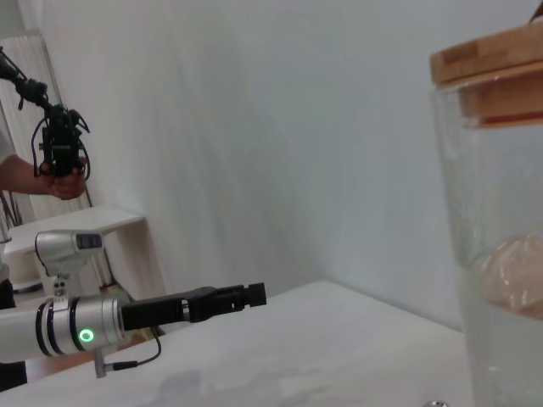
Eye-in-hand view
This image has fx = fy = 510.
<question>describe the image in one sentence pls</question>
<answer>A white robot arm with a black gripper and a glowing green ring reaches over a white table, with a clear wooden-lidded container close up on the right and someone's hand on a black device at the left.</answer>
<question>Checking: how far is the point at (341, 278) from my camera right now? (Unit: millimetres) Just the number.</question>
<answer>925</answer>
<question>The person at pixel (69, 186) and the spot at pixel (81, 222): which of them is farther from the lens?</question>
<answer>spot at pixel (81, 222)</answer>
<question>Tell me: the point at (265, 181) or the point at (215, 148), which is nearer the camera?</question>
<answer>point at (265, 181)</answer>
<question>Say the depth of the green light at pixel (83, 336). (Unit: millimetres) Just the number.</question>
<answer>502</answer>
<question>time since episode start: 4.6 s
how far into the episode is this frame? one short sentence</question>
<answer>This frame is 4.6 s into the episode.</answer>
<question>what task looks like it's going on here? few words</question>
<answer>Robot arm tabletop manipulation, apparently with a clear container</answer>
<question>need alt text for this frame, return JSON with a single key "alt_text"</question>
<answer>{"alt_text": "White robot arm with a black gripper over a white table, beside a clear container with a wooden lid"}</answer>
